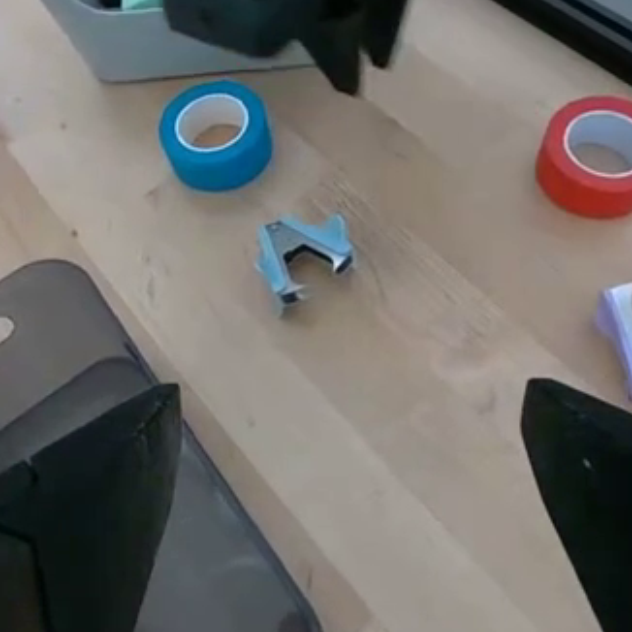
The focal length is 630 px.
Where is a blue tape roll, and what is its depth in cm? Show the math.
Position in the image: (220, 101)
Edges: (163, 147), (267, 126)
Apparent size = √((267 − 163)² + (147 − 126)²) = 106 px
Physical size ≈ 6.0 cm
Depth = focal length × physical size ÷ apparent size = 630 × 6.0 ÷ 106 = 35.7 cm
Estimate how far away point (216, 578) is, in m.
0.27
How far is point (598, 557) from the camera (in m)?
0.08
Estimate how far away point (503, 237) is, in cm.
32.7
